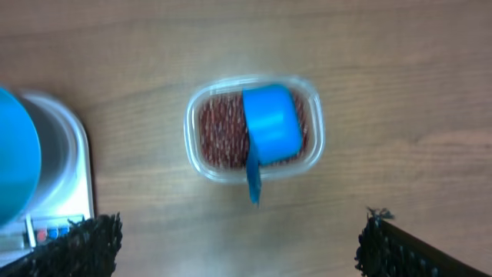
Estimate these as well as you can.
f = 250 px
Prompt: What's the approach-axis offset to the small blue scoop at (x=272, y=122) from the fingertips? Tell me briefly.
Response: 16.2 centimetres from the fingertips.

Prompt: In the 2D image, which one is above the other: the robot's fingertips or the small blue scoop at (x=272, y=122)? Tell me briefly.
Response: The small blue scoop at (x=272, y=122) appears above the robot's fingertips in the 2D image.

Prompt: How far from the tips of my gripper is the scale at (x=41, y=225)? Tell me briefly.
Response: 36.0 centimetres.

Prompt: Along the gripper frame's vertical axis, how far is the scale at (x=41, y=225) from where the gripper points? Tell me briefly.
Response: The gripper should go 16.9 centimetres down.

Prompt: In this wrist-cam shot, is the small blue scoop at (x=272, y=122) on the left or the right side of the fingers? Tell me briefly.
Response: It's right for the small blue scoop at (x=272, y=122).

